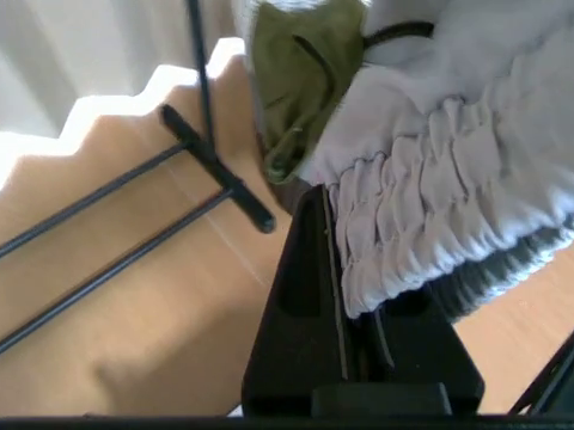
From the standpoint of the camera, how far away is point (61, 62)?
78.2 centimetres

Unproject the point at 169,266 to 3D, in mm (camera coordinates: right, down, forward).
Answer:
(-230, 101, 777)

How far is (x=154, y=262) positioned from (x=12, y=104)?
39.2 centimetres

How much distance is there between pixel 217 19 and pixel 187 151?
317mm

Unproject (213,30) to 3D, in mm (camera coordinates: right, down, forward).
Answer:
(-174, -439, 933)

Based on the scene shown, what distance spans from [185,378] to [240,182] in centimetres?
39.8

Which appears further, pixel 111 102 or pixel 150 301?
pixel 111 102

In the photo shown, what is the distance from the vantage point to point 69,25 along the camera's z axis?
0.729 metres

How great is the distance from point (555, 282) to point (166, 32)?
1030 mm

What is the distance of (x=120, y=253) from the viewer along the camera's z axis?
779 millimetres

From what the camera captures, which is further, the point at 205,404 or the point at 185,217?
the point at 185,217

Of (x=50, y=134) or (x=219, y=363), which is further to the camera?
(x=50, y=134)

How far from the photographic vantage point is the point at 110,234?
0.793m

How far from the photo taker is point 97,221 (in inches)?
31.62

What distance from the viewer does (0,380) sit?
666 millimetres

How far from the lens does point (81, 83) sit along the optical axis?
84.0 cm

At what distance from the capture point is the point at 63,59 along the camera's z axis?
0.777 m

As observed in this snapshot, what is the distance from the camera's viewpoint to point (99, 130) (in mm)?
902

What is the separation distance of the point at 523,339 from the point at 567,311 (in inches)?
5.39

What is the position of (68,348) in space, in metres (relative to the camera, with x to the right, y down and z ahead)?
(-0.379, 0.232, 0.697)

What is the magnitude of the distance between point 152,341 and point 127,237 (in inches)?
8.42
